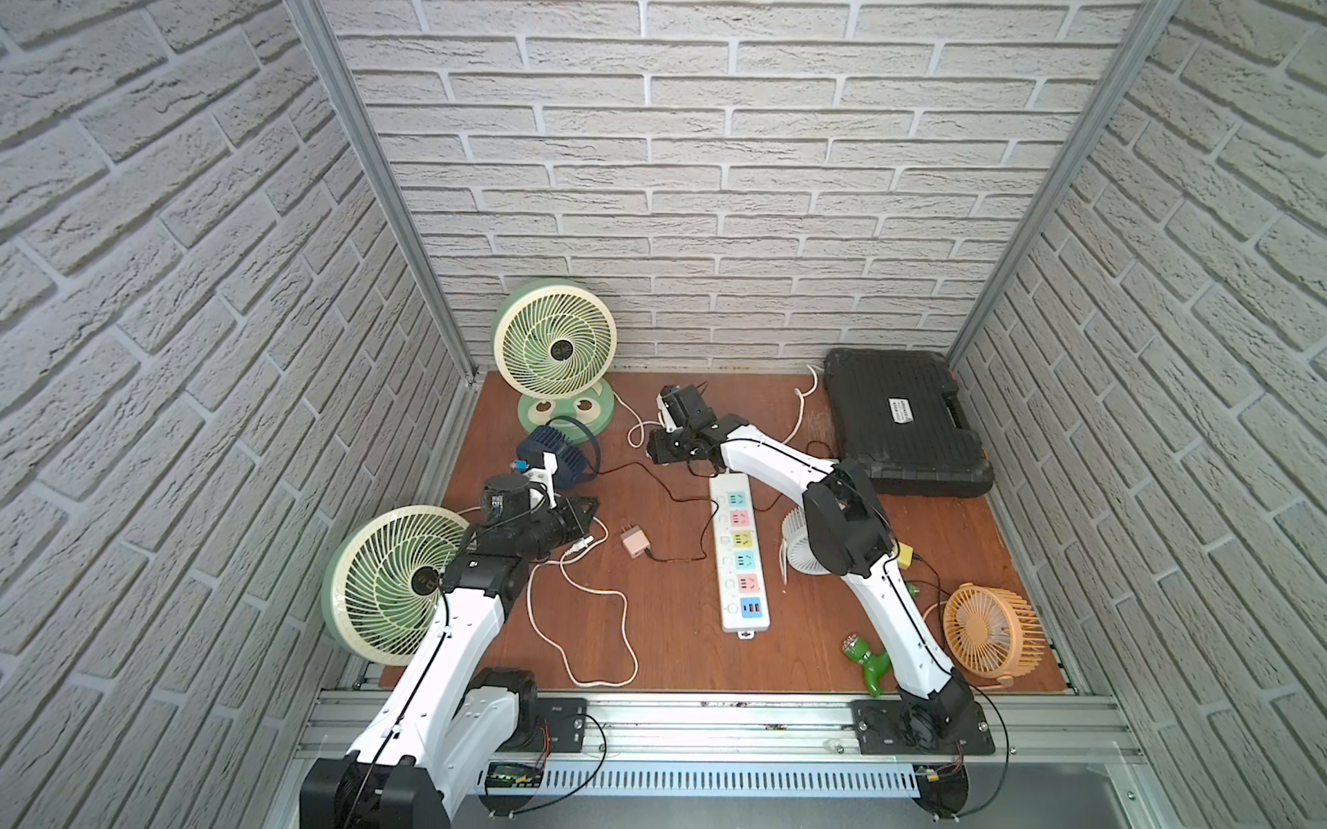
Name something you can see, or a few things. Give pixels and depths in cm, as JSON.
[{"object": "pink usb charger", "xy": [634, 539], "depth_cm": 92.6}, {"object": "large green cream fan", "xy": [383, 581], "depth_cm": 72.2}, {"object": "thin black fan cable", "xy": [620, 468], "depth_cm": 102.0}, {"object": "white power strip cable", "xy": [806, 394], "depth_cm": 118.9}, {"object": "green toy drill", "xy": [850, 642], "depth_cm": 80.5}]
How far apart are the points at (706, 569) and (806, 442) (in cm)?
37.0
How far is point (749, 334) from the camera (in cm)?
117.8
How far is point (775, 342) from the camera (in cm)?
120.1
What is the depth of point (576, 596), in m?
0.884
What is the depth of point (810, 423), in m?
1.134
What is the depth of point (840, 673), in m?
0.812
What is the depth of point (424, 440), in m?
1.077
